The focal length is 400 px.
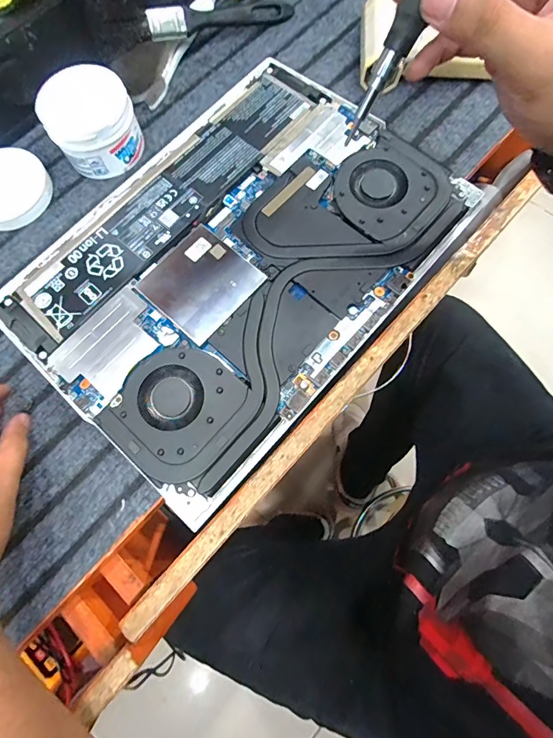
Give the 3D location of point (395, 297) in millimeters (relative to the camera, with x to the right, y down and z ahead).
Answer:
(94, -57, 319)

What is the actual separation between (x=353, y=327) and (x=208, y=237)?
0.462 feet

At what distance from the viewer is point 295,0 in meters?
0.416

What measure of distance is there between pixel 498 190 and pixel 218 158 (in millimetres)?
294

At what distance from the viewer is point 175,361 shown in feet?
0.994

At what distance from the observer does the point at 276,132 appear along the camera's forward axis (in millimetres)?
356

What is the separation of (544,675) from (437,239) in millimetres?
290

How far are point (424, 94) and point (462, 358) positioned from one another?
0.338m

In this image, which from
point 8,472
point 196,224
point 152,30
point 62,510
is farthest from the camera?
point 152,30

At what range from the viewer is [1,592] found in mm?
283

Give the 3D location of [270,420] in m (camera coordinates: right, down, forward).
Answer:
(-0.005, 0.038, 0.296)

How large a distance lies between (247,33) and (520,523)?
1.747 feet

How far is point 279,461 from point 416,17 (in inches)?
10.97

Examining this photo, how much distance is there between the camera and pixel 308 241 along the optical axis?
1.071 ft

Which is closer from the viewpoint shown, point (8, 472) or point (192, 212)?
point (8, 472)

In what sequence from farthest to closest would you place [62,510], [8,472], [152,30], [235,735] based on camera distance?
[235,735]
[152,30]
[62,510]
[8,472]

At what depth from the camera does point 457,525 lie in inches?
13.61

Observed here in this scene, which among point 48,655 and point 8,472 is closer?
point 8,472

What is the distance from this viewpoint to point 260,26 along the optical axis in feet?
1.361

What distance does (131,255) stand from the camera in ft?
1.070

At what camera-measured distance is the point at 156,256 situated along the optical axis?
327 millimetres

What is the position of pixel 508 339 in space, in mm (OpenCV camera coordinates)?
(606, -80, 1067)

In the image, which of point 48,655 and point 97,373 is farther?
point 48,655
